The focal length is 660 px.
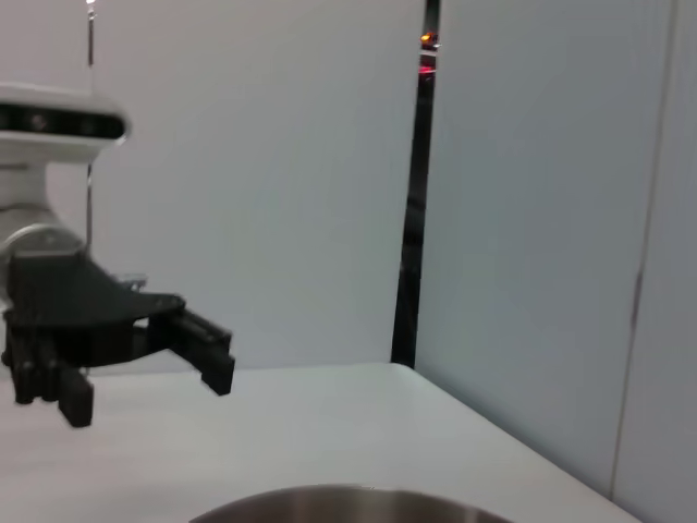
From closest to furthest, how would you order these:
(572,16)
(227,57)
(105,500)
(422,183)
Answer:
(105,500) < (572,16) < (227,57) < (422,183)

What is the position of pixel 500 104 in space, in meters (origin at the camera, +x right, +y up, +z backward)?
(0.158, 0.174, -0.723)

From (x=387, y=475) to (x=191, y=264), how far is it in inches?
13.95

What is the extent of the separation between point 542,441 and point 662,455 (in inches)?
5.90

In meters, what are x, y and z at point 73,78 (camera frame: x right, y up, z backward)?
(-0.297, 0.194, -0.702)

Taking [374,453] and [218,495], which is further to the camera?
[374,453]

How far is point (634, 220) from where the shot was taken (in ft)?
1.84

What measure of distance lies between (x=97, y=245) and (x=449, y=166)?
0.42 m

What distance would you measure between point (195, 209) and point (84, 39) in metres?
0.21

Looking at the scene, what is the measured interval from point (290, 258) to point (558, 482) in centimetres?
40.8

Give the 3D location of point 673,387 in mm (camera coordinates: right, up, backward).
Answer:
(253, -99, -531)

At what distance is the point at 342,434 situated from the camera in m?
0.67

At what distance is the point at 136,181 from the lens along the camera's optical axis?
0.75m

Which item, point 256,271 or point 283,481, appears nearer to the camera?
point 283,481

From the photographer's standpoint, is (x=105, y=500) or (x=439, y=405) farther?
(x=439, y=405)

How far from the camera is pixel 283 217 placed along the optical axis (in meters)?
0.82

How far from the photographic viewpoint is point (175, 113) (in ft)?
2.46

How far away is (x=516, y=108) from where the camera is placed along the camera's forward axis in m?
0.70

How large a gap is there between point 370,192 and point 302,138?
0.12 m

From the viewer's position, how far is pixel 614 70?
576 millimetres

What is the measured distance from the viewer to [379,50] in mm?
833

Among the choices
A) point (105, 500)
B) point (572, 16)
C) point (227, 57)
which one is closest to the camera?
point (105, 500)

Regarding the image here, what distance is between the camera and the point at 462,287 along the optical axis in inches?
31.63
